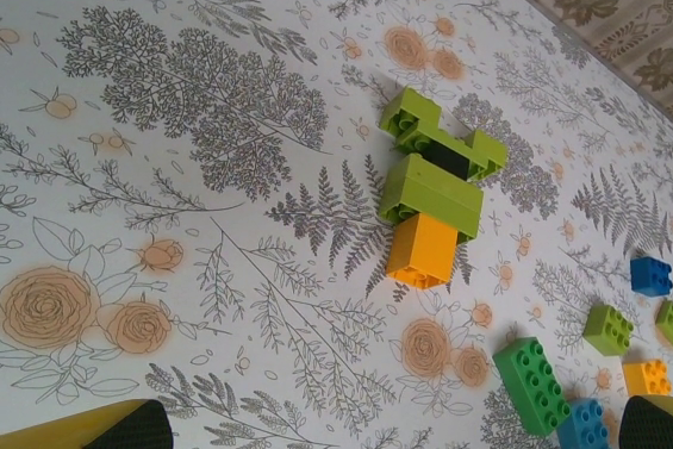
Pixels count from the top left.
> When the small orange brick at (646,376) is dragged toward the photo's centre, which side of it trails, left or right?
right
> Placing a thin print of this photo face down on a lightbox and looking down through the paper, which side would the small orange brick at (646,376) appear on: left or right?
left
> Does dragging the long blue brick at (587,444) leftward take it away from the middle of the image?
no
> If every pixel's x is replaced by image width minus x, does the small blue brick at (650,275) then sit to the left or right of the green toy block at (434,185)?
left
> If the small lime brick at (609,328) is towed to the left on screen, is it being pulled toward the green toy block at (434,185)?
yes
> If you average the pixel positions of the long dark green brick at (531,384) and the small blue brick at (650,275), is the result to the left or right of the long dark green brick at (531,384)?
right
